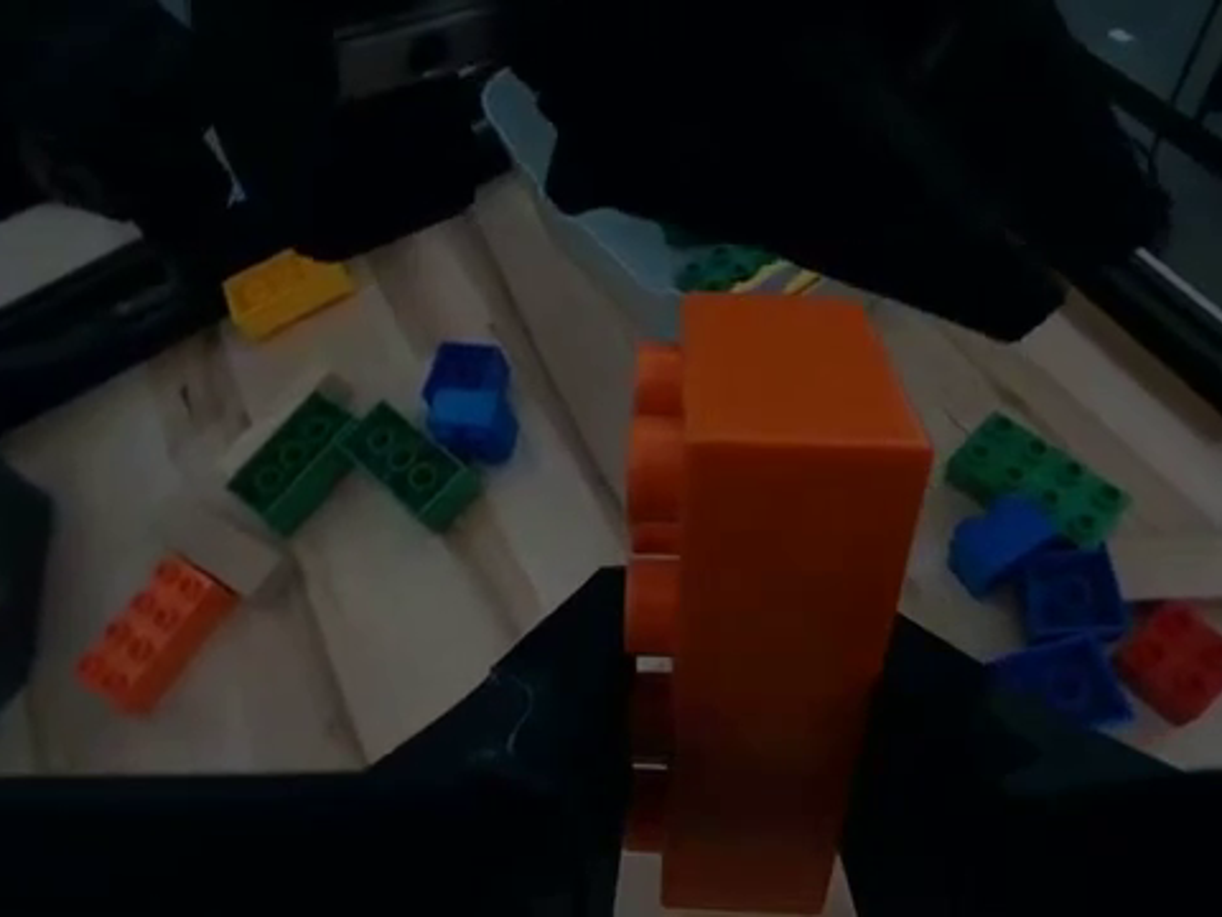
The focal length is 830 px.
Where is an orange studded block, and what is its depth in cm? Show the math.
Location: (156, 635)
Endpoints: (124, 610), (187, 661)
Size in pixels = sqrt((187 - 124)**2 + (661 - 610)**2) = 81 px
Real size ~ 3.6 cm
Distance = focal length * real size / size in pixels = 830 * 3.6 / 81 = 36.9 cm
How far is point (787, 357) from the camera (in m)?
0.076
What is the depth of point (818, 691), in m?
0.077
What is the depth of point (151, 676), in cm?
36.1
